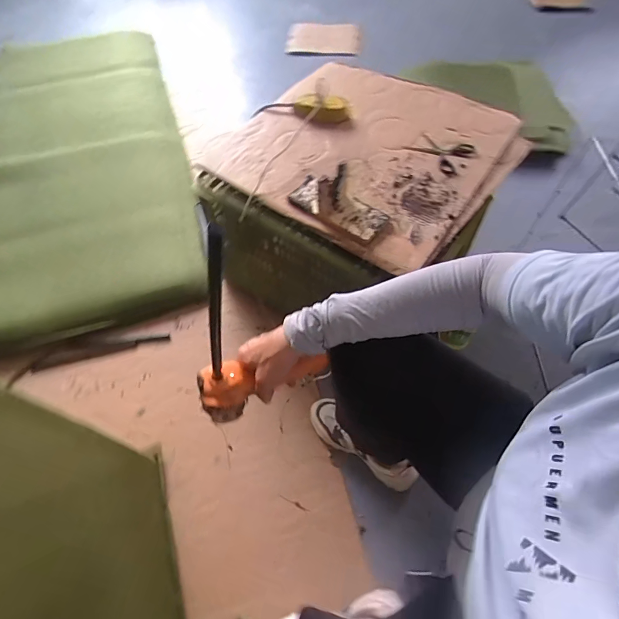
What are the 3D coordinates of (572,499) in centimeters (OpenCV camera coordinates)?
(18.7, 13.6, 27.3)

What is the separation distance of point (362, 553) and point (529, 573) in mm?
563

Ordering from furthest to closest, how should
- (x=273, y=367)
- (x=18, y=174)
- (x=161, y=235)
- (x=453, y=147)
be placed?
(x=18, y=174), (x=161, y=235), (x=453, y=147), (x=273, y=367)

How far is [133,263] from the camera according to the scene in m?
1.094

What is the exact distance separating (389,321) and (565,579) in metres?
0.252

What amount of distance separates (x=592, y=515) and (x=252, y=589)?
26.65 inches

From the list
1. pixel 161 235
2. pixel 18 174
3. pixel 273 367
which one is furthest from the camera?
pixel 18 174

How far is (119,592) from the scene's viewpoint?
0.641 metres

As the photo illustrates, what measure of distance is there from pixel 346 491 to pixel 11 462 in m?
0.627

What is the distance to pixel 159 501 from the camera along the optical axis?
0.766 m

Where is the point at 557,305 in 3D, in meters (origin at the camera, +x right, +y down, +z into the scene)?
(0.196, -0.003, 0.302)

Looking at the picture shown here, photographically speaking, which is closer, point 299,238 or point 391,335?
point 391,335

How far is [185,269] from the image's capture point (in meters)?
1.076

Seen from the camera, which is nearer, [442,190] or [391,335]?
[391,335]

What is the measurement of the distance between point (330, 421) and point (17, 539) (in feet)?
1.877

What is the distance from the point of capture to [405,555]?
73.7cm

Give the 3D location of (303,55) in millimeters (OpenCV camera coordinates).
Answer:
(-24, -1106, 1668)

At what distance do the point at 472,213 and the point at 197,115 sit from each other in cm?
110.2

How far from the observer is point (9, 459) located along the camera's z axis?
66.8cm

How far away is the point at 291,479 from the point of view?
2.695 ft

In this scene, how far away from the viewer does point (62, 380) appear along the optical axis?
934 millimetres

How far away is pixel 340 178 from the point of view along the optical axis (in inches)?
28.10

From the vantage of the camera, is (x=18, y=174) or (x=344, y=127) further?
(x=18, y=174)
